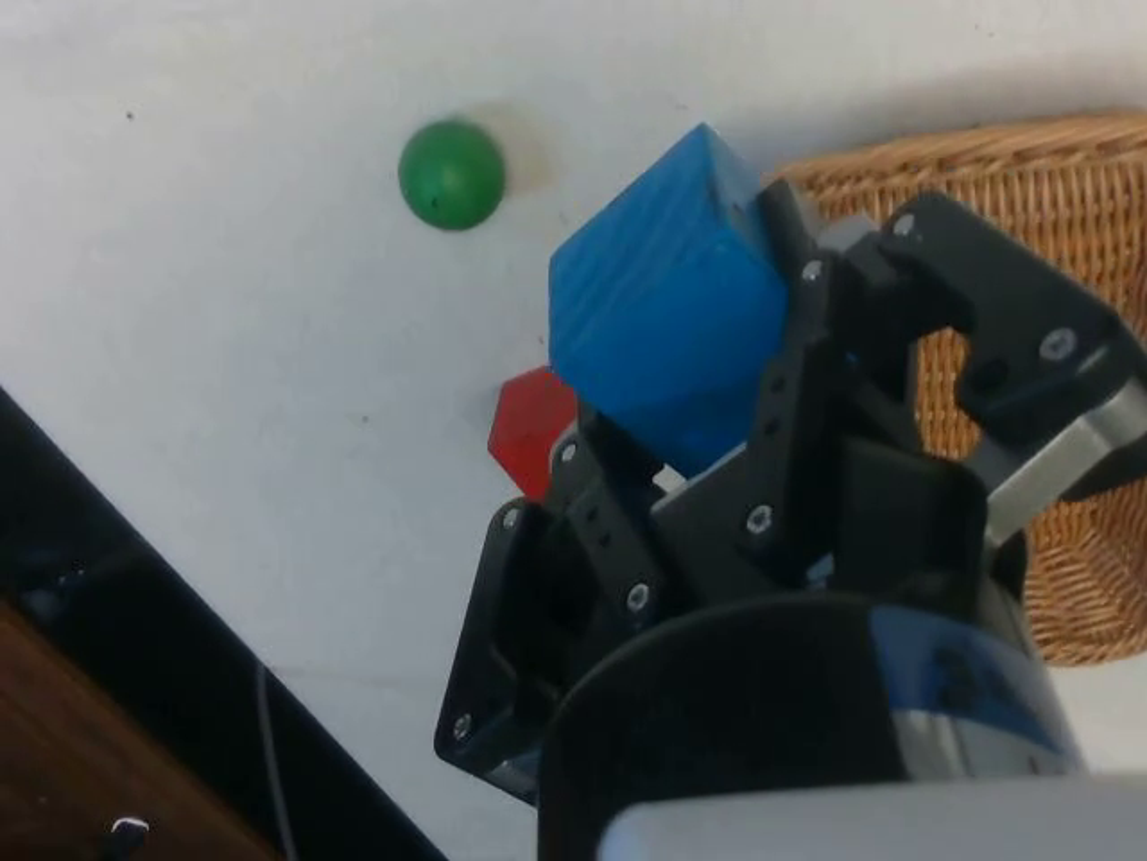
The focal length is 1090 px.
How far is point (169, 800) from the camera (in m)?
0.963
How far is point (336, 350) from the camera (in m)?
0.547
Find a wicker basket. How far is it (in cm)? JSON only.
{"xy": [1058, 183], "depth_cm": 42.6}
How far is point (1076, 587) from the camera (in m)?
0.561
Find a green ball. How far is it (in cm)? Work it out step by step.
Location: (452, 169)
Edge pixels: (451, 121), (451, 228)
Span in the image = 228 − 121 = 107 px
Actual span ≈ 4.2 cm
Depth = focal length × actual span ÷ span in the image = 1090 × 4.2 ÷ 107 = 42.8 cm
